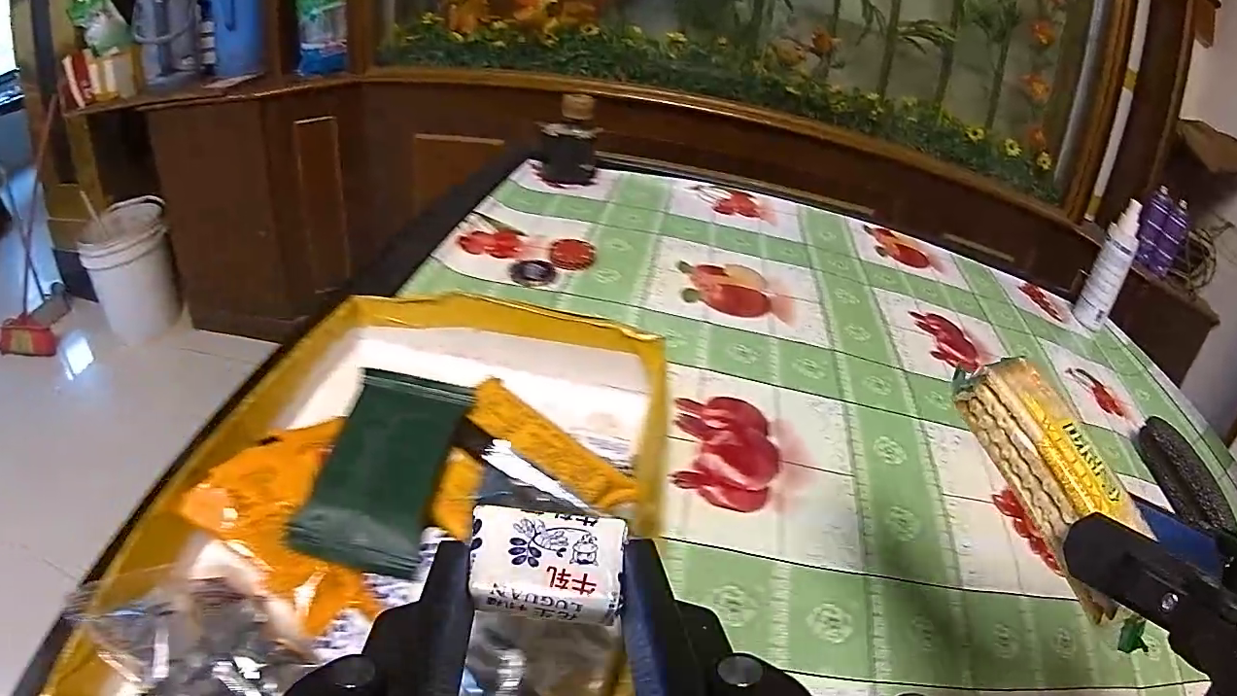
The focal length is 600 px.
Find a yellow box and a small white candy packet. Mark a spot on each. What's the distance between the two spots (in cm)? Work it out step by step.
Yellow box: pixel (495, 320), depth ≈ 32.9 cm
Small white candy packet: pixel (549, 564), depth ≈ 11.3 cm
Difference across the image ≈ 8.2 cm
Depth difference = 32.9 - 11.3 = 21.6 cm
Distance = sqrt(difference across the image^2 + depth difference^2) = sqrt(8.2^2 + 21.6^2) = 23.1 cm
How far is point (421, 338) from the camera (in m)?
0.346
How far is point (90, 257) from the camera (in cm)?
137.5
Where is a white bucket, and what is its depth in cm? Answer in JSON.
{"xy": [131, 264], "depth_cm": 142.9}
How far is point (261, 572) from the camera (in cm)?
21.4
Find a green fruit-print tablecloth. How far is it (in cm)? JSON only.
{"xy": [844, 367], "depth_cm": 38.0}
